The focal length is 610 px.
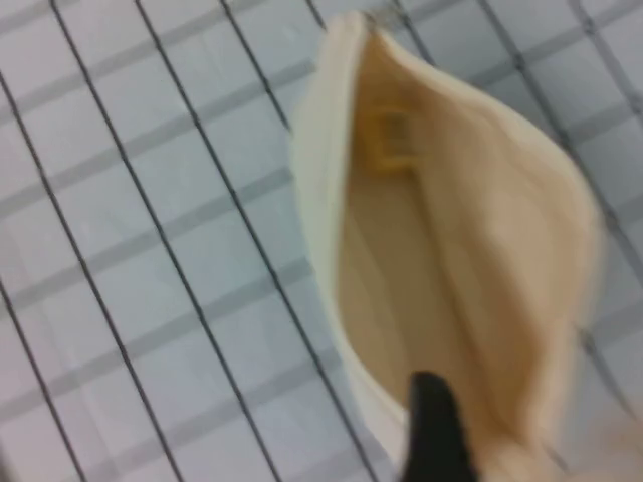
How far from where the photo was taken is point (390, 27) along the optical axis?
34.6cm

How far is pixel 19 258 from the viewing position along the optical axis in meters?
0.33

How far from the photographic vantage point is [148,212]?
0.33 metres

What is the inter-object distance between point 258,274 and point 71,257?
100 mm

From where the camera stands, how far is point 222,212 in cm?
33.2

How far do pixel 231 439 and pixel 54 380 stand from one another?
97 mm

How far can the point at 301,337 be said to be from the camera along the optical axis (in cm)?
32.3

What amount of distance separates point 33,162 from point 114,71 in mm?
67

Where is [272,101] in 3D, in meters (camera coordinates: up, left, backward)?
(0.085, 0.026, -0.341)

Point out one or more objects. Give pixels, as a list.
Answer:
- pencil case (332, 201)
- small yellow-tan eraser (387, 144)

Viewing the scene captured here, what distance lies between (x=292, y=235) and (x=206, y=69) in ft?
0.35

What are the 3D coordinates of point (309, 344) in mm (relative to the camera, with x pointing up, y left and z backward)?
(-48, 5, -322)

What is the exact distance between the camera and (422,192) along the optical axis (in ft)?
1.05

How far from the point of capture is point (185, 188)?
33.4cm

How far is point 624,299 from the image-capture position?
0.32m
